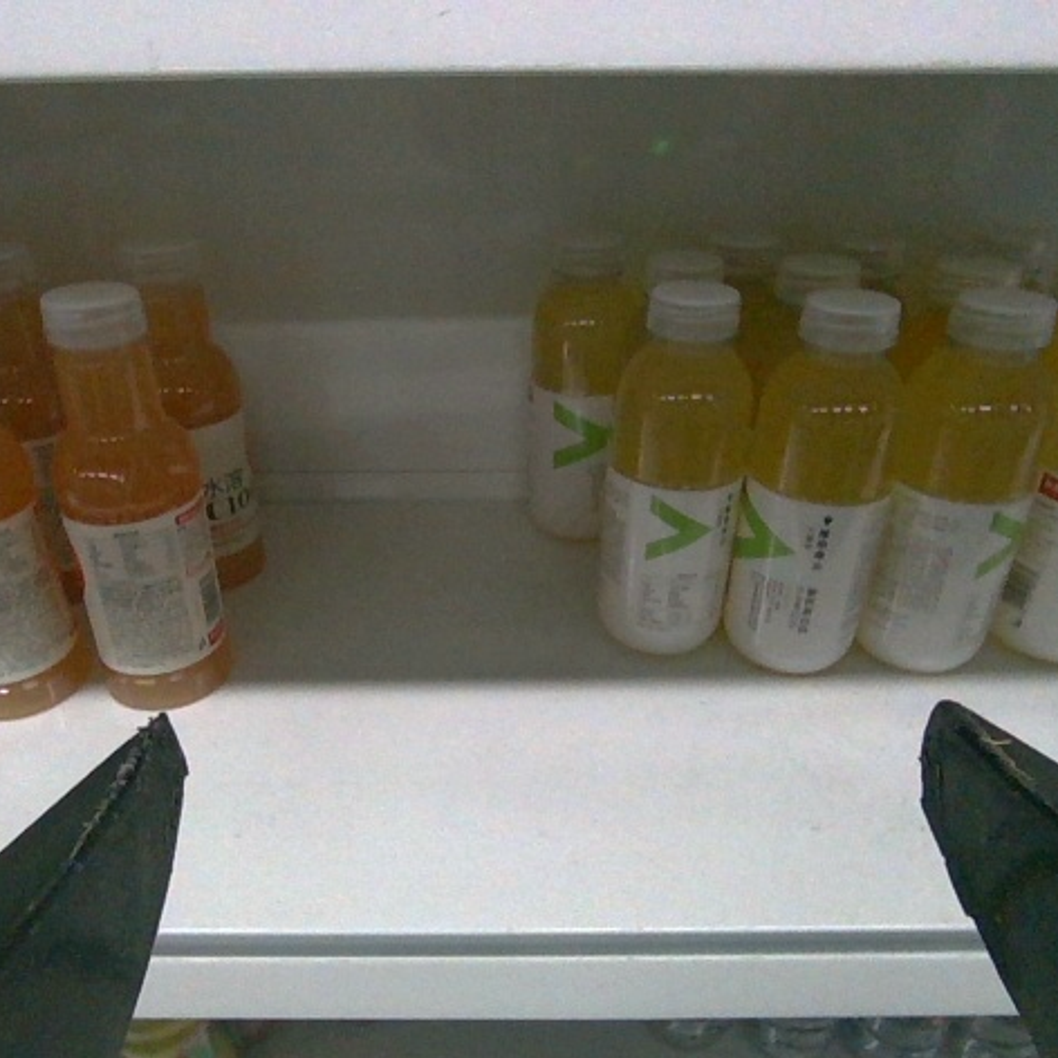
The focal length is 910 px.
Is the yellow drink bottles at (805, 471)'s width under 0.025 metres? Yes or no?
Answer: no
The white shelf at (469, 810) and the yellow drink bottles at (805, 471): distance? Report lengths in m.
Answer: Close to 0.207 metres.
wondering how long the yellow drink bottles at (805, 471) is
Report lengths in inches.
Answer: 7.2 inches or so.
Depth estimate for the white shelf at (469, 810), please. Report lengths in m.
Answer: Around 0.375 metres.
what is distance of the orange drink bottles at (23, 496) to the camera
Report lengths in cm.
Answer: The camera is 39.6 centimetres from the orange drink bottles at (23, 496).
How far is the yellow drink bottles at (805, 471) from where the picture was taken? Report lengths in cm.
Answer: Close to 39.8 centimetres.
